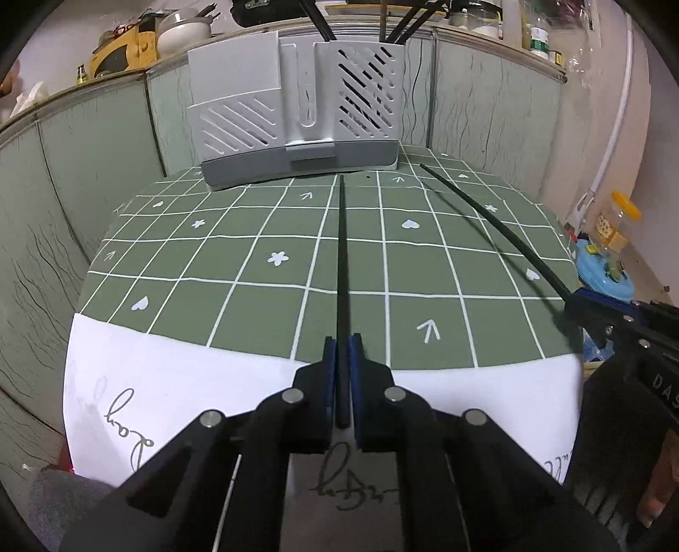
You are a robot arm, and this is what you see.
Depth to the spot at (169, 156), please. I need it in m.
0.70 m
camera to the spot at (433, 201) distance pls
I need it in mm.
242 mm
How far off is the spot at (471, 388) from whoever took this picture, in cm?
11 cm
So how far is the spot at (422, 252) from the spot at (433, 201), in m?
0.09 m
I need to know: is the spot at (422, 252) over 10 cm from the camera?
yes
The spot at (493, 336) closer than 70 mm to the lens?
no
